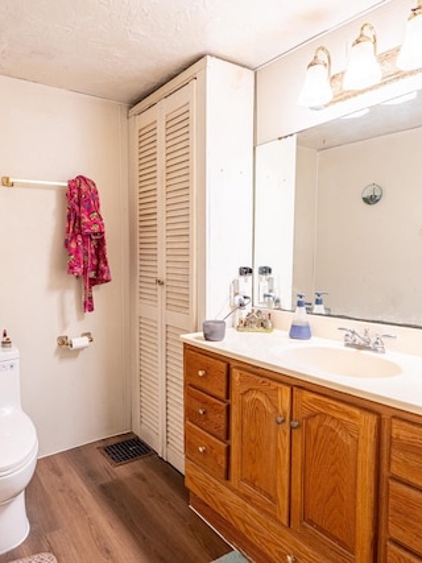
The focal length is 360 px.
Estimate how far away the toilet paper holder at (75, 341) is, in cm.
232.2
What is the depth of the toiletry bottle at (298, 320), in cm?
173.8
